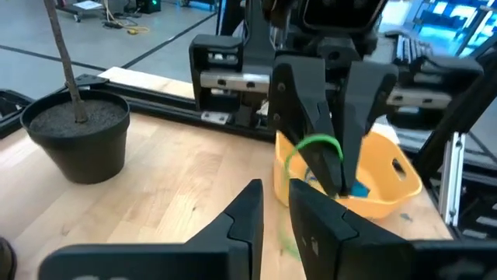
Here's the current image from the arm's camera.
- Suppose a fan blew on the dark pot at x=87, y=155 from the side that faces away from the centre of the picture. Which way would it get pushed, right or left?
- right
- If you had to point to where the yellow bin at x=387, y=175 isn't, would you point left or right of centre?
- left
